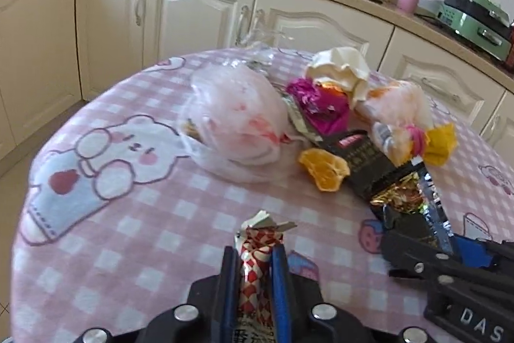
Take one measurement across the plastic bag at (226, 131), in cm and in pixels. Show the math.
True span ≈ 7.3 cm
Endpoints: (188, 152), (283, 101)
Span in the image = √((283 − 188)² + (152 − 101)²) = 108 px
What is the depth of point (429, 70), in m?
0.710
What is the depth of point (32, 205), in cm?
14.6
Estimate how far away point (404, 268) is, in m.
0.146
